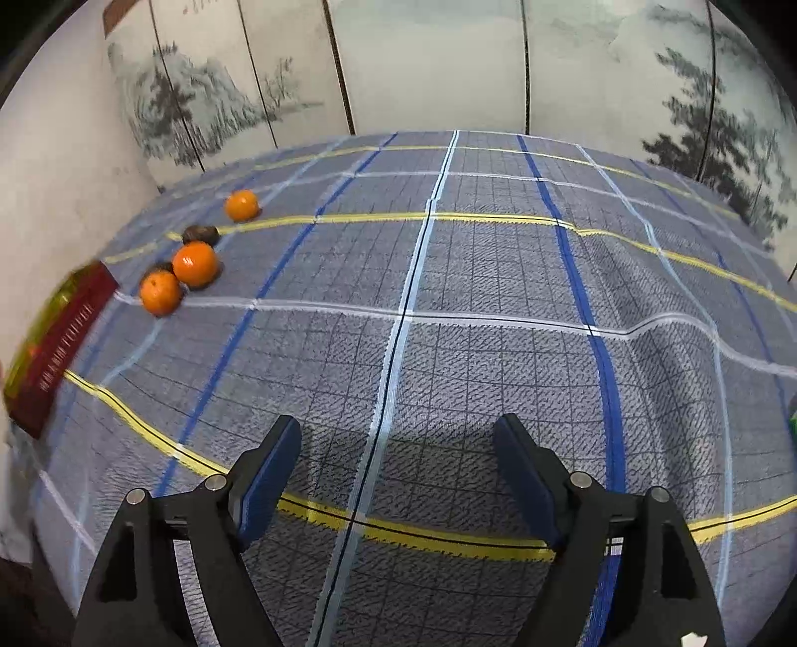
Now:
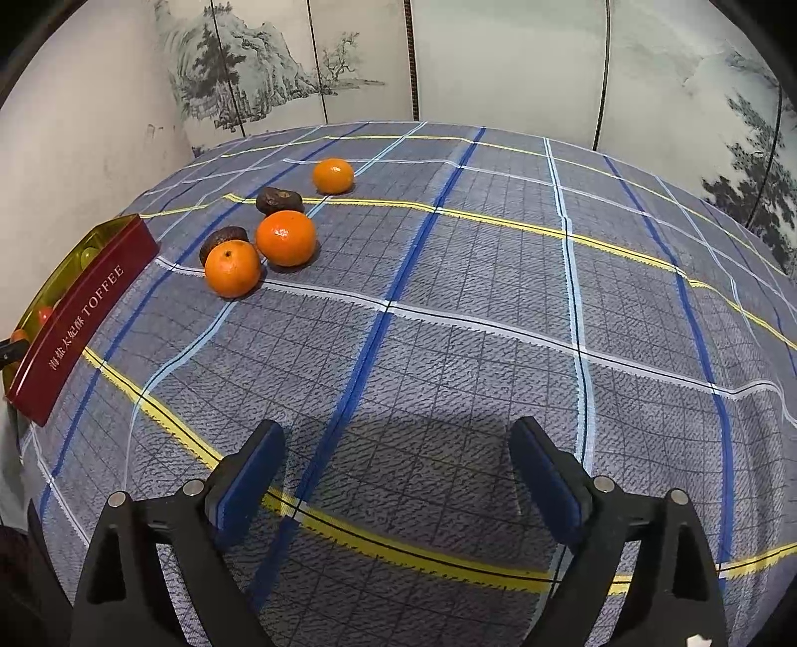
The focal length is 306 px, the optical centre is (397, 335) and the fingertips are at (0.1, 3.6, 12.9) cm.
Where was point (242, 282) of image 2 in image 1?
[165, 302]
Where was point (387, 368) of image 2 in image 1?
[249, 349]
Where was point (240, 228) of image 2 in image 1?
[169, 262]
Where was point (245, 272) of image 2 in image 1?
[166, 294]
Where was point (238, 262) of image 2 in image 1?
[160, 288]
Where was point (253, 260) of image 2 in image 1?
[172, 285]
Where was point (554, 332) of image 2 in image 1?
[382, 302]
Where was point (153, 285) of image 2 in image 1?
[114, 316]
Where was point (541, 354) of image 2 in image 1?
[359, 322]
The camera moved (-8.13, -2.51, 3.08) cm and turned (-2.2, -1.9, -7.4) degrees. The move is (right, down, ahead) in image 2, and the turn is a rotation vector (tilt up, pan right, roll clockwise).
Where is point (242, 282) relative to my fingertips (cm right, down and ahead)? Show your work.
Match in image 1: (165, 302)
Lens distortion: too large to triangulate
Depth by eye ~ 16.7 cm
Right of the camera ~ -9.4 cm
Down from the camera ~ -3.3 cm
From the fingertips = (right, down, depth) - fingertips = (-9.4, -3.3, 16.7) - (0.1, 3.6, 12.9) = (-9.5, -6.9, 3.8) cm
Between the fingers? no
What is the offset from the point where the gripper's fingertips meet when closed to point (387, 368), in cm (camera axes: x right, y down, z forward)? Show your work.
Match in image 1: (249, 349)
Lens distortion: too large to triangulate
Depth by eye ~ 13.9 cm
Right of the camera = (x - centre x) * depth / focal length = (387 - 397) * 13.9 / 306 = -0.5 cm
Down from the camera = (y - centre y) * depth / focal length = (368 - 335) * 13.9 / 306 = 1.5 cm
From the fingertips = (right, down, depth) - fingertips = (-0.5, 1.5, 13.9) - (0.1, 3.6, 12.9) = (-0.6, -2.1, 1.0) cm
Between the fingers? no
